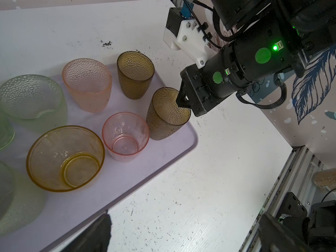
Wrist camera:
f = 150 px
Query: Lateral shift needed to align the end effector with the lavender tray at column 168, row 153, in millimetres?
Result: Something like 34 millimetres to the left.
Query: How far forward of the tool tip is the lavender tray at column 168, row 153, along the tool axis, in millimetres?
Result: Around 232 millimetres to go.
